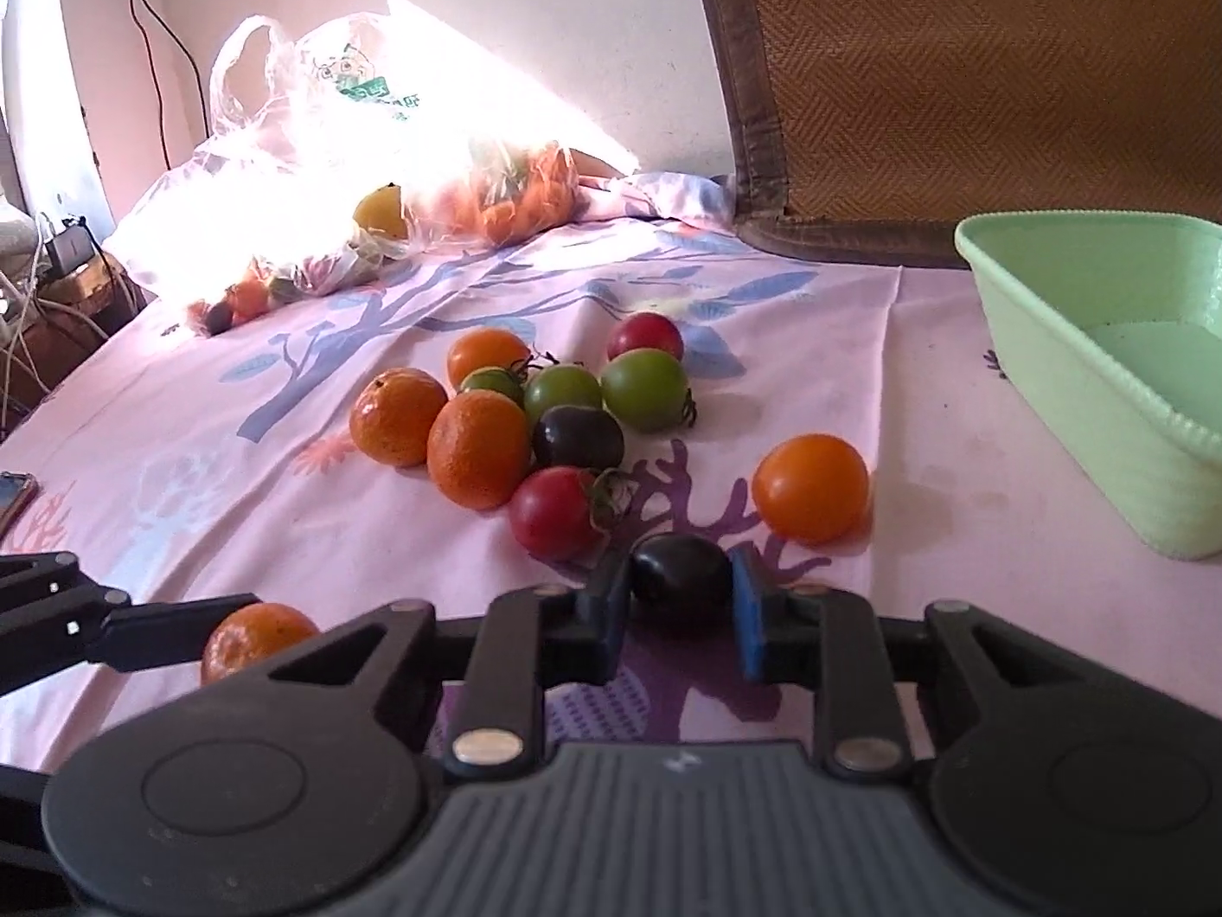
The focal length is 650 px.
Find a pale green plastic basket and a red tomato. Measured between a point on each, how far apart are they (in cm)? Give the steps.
Pale green plastic basket: pixel (1208, 381), depth ≈ 20.5 cm
Red tomato: pixel (646, 330), depth ≈ 24.6 cm
Difference across the image ≈ 23.8 cm
Depth difference = 24.6 - 20.5 = 4.1 cm
Distance = √(difference across the image² + depth difference²) = √(23.8² + 4.1²) = 24.2 cm
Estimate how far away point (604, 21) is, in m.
0.408
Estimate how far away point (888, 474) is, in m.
0.194
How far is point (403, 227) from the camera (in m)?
0.433
